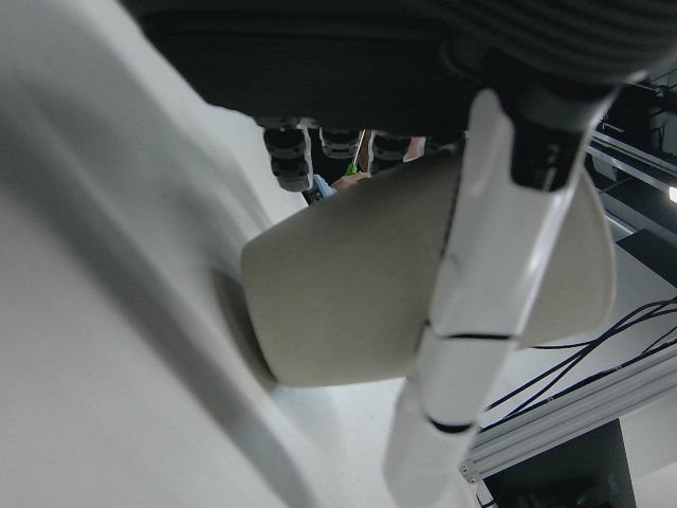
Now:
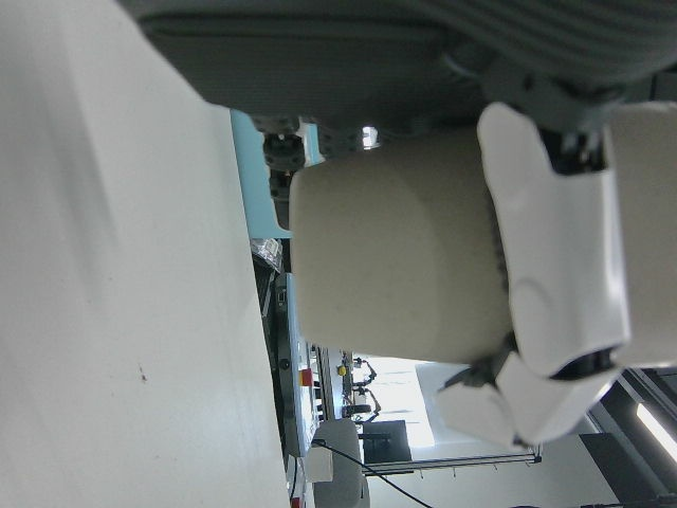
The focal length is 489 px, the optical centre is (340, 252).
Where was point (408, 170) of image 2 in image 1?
moved
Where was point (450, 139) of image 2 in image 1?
moved
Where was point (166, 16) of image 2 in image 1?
on the gripper
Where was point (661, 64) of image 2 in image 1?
on the gripper
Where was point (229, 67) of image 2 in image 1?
on the gripper
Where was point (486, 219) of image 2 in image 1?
moved
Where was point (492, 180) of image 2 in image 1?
moved
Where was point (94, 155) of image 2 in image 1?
out of view
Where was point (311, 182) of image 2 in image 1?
moved
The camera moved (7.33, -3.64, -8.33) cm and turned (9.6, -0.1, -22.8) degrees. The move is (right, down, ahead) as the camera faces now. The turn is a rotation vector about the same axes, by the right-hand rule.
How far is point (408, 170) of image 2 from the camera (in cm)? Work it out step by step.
Match in image 1: it moved, so can't triangulate
Depth ≈ 10.6 cm
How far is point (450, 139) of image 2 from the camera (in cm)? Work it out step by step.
Match in image 1: it moved, so can't triangulate
Depth ≈ 10.6 cm
